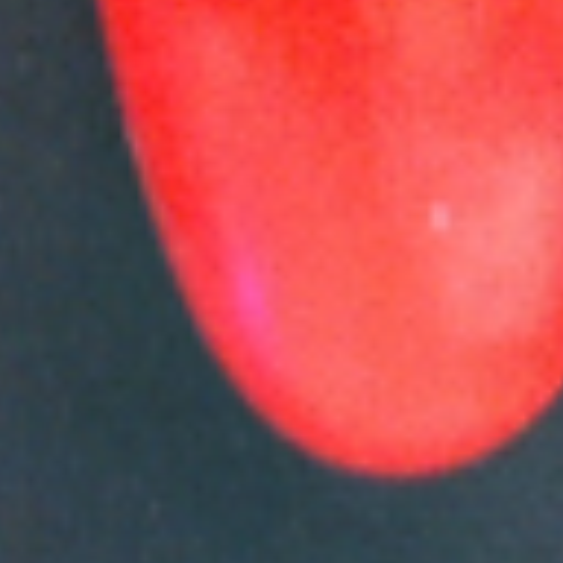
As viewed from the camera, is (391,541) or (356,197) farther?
(391,541)

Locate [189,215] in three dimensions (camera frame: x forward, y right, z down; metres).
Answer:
(0.085, -0.007, -0.004)

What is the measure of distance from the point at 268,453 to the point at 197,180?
6.2cm

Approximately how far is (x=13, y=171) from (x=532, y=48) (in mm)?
71

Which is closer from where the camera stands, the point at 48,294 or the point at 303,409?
the point at 303,409

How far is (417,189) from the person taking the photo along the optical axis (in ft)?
0.254

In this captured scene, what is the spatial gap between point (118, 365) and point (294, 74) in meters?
0.067

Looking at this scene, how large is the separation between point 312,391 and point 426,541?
0.065 meters

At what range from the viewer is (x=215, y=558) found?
0.147 metres

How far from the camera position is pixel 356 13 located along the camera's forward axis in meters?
0.074

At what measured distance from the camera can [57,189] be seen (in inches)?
5.01

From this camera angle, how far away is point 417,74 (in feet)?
0.245

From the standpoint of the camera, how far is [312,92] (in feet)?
0.249

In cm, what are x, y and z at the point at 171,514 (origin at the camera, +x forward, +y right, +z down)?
(14.5, -1.5, 2.4)

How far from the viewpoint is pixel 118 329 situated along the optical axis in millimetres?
134

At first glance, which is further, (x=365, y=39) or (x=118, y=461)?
(x=118, y=461)

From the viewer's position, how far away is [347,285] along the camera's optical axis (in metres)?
0.081

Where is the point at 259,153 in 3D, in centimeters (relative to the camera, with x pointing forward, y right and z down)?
(7.9, -0.2, -0.7)

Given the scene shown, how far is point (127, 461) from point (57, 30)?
4.4 cm

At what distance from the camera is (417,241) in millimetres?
79
